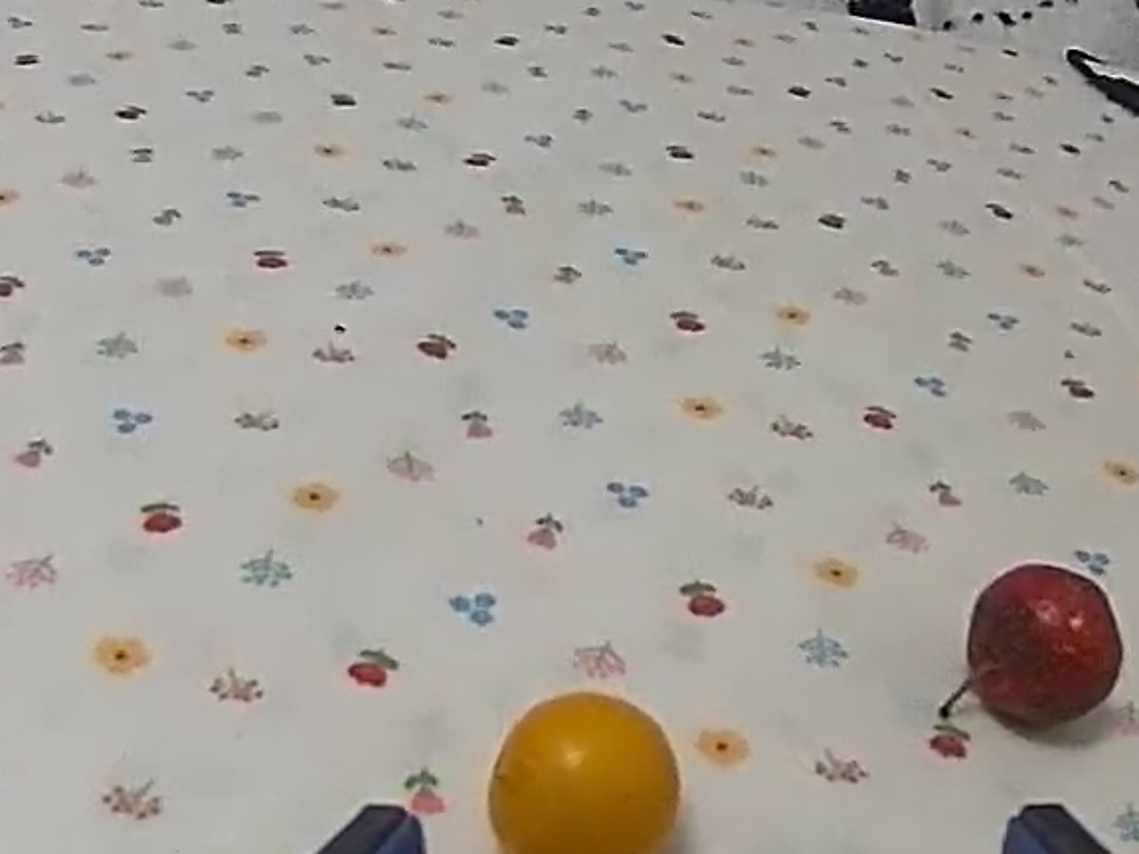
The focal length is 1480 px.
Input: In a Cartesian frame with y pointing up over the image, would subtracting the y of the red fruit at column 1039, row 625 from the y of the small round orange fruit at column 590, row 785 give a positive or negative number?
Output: negative
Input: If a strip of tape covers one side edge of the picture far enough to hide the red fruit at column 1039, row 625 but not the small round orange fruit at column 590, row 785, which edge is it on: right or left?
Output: right
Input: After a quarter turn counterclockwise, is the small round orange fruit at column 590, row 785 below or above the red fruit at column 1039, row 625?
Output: below
